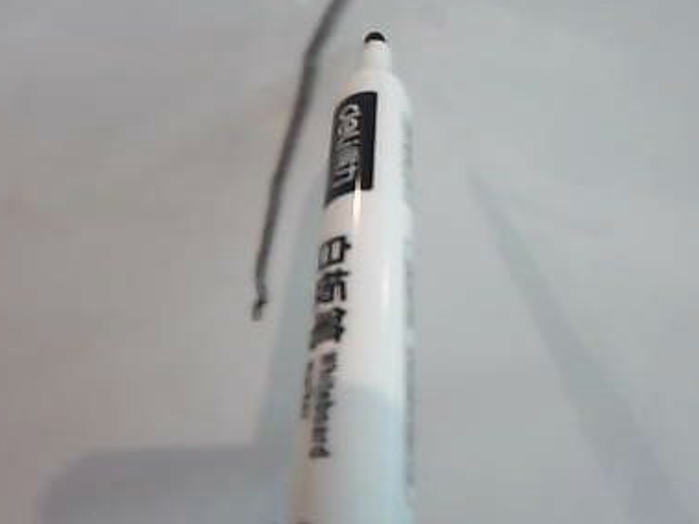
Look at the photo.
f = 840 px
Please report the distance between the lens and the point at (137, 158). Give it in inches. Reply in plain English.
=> In this image, the depth of the point at (137, 158) is roughly 9.6 inches.
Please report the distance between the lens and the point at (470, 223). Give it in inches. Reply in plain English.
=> In this image, the depth of the point at (470, 223) is roughly 8.4 inches.
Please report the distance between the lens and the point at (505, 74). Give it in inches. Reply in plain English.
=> In this image, the depth of the point at (505, 74) is roughly 7.6 inches.
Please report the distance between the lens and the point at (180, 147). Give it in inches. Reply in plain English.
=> In this image, the depth of the point at (180, 147) is roughly 9.3 inches.
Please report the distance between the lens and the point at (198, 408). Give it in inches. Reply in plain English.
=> In this image, the depth of the point at (198, 408) is roughly 11.0 inches.
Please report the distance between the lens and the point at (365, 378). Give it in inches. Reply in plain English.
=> In this image, the depth of the point at (365, 378) is roughly 4.3 inches.
